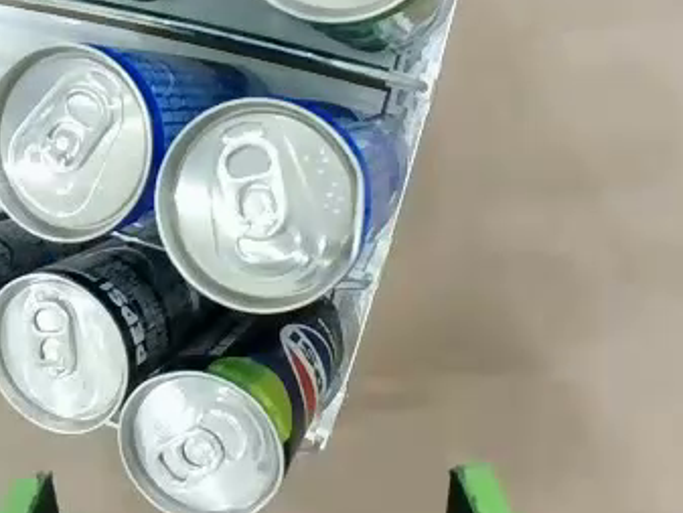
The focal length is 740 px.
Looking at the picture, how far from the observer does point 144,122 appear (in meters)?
0.172

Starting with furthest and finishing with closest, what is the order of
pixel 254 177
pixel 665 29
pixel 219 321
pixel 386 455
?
pixel 386 455 > pixel 665 29 > pixel 219 321 > pixel 254 177

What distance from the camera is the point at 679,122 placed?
0.936ft

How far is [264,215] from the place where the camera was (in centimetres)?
17.2

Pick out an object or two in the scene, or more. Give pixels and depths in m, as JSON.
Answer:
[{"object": "frontmost Pepsi can", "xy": [201, 445], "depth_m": 0.206}]

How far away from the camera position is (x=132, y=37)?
12.04 inches

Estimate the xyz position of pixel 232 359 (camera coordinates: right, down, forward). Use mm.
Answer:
(-32, 31, 215)

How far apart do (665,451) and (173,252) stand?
25.9 cm

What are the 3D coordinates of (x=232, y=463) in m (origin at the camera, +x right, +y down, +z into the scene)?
(-0.031, 0.061, 0.207)

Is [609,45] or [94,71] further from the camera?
[609,45]

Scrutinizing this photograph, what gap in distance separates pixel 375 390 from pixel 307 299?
16.5 cm

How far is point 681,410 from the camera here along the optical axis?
311 millimetres

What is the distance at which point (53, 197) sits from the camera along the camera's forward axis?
0.181 m

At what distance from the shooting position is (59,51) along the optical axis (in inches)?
6.77

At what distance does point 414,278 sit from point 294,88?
96mm

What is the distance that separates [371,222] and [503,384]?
0.165m

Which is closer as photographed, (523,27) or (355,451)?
(523,27)

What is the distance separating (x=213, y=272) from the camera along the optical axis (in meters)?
0.176
